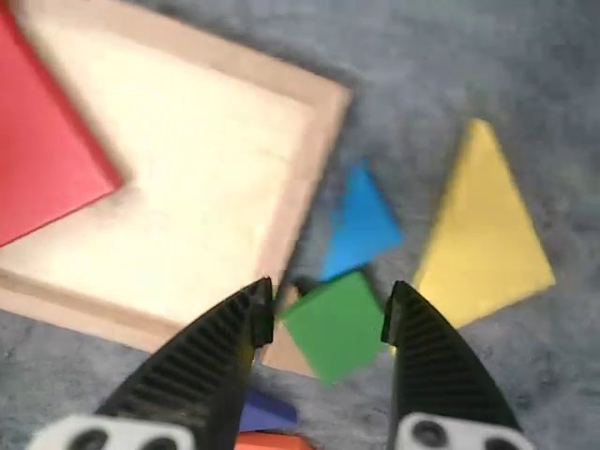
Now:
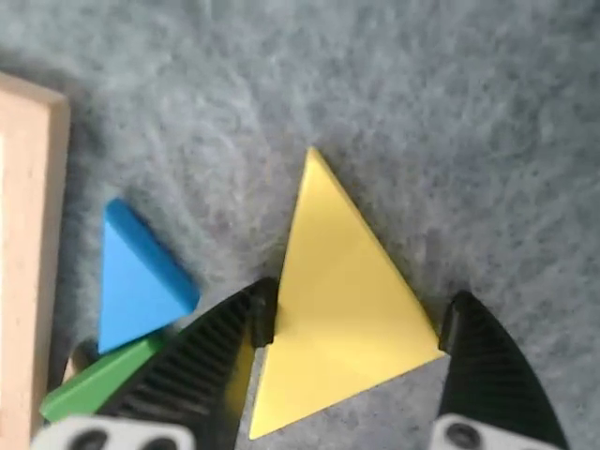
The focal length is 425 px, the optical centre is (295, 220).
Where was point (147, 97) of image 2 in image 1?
[393, 88]
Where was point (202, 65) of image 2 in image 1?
[431, 68]
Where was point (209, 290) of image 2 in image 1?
[405, 226]
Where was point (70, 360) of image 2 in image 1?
[294, 286]
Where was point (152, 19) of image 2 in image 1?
[405, 41]
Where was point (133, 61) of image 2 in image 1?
[389, 66]
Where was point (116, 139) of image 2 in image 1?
[366, 117]
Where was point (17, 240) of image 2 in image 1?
[296, 184]
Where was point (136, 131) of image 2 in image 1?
[380, 111]
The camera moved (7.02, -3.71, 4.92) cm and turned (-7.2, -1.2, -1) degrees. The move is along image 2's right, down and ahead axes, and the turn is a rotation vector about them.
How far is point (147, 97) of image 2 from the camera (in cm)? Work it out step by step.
In image 1: (393, 88)
Lens distortion: small
Without the rotation = (393, 88) rotated by (7.2, 1.2, 1) degrees = (410, 28)
Parallax in x = 410 - 147 = 263 px
Pixels from centre = 410 - 295 = 115 px
Depth = (focal length * move right - pixels from centre * move ahead) / parallax = (425 * 7.02 - 115 * 4.92) / 263 = (2983.5 - 565.8) / 263 = 2417.7 / 263 = 9.2 cm
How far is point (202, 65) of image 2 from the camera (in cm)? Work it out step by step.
In image 1: (431, 68)
Lens distortion: small
Without the rotation = (431, 68) rotated by (7.2, 1.2, 1) degrees = (452, 6)
Parallax in x = 452 - 202 = 250 px
Pixels from centre = 452 - 295 = 157 px
Depth = (focal length * move right - pixels from centre * move ahead) / parallax = (425 * 7.02 - 157 * 4.92) / 250 = (2983.5 - 772.44) / 250 = 2211.06 / 250 = 8.8 cm
